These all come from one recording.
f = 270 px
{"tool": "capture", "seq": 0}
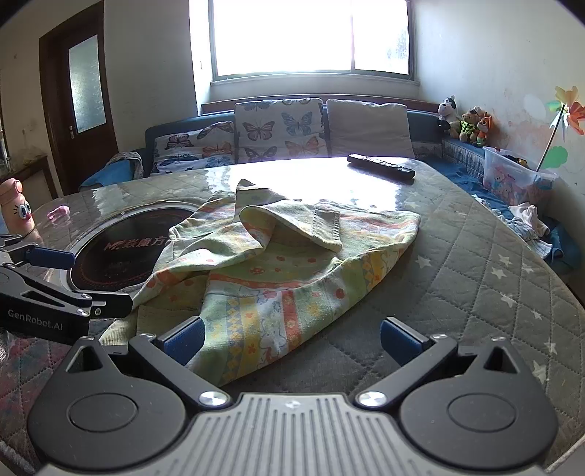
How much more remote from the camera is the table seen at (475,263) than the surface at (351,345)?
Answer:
The depth of the table seen at (475,263) exceeds that of the surface at (351,345) by 73 millimetres.
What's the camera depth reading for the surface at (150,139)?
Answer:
The surface at (150,139) lies at roughly 1745 millimetres from the camera.
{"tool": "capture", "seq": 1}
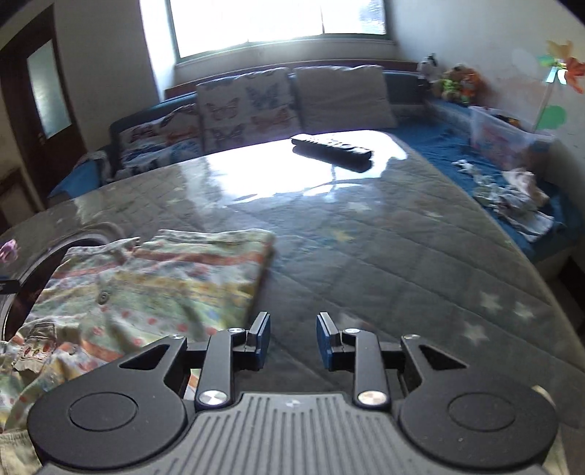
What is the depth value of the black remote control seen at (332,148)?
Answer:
The estimated depth of the black remote control seen at (332,148) from the camera is 428 millimetres.
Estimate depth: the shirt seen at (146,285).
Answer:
The shirt seen at (146,285) lies at roughly 243 millimetres from the camera.
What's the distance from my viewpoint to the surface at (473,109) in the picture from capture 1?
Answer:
The z-distance from the camera to the surface at (473,109) in the picture from capture 1 is 1032 millimetres.
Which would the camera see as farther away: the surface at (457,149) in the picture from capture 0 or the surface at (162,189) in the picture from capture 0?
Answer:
Ranking the surface at (457,149) in the picture from capture 0 and the surface at (162,189) in the picture from capture 0 by depth, the farther comes out as the surface at (457,149) in the picture from capture 0.
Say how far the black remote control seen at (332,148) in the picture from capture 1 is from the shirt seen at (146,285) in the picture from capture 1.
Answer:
The segment joining the black remote control seen at (332,148) in the picture from capture 1 and the shirt seen at (146,285) in the picture from capture 1 has a length of 351 millimetres.
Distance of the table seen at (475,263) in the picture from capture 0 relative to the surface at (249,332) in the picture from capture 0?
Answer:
The direct distance between the surface at (249,332) in the picture from capture 0 and the table seen at (475,263) in the picture from capture 0 works out to 274 millimetres.
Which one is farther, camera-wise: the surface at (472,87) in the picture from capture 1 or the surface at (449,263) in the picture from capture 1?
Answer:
Of the surface at (472,87) in the picture from capture 1 and the surface at (449,263) in the picture from capture 1, the camera is farther from the surface at (472,87) in the picture from capture 1.
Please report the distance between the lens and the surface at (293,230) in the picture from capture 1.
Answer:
The camera is separated from the surface at (293,230) in the picture from capture 1 by 294 millimetres.
